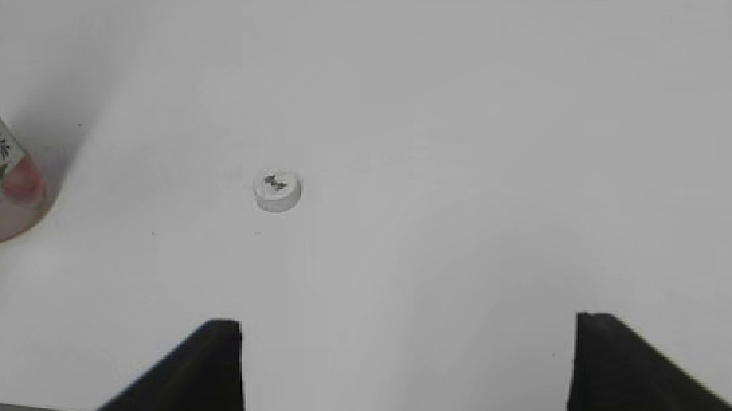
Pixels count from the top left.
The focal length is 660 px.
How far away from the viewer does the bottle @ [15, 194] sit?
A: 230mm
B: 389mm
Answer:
B
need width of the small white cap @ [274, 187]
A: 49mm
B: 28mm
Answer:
B
